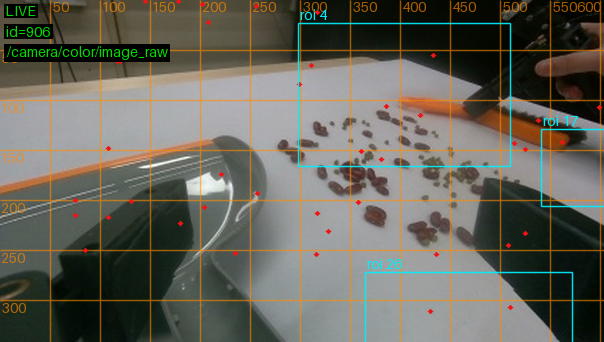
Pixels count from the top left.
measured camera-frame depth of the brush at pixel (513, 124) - 0.392 metres
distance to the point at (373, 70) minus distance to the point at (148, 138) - 0.297 metres
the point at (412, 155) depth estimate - 0.315 metres
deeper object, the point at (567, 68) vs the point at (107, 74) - the point at (107, 74)
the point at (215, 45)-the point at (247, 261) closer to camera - the point at (247, 261)
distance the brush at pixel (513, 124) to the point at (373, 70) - 0.260 metres
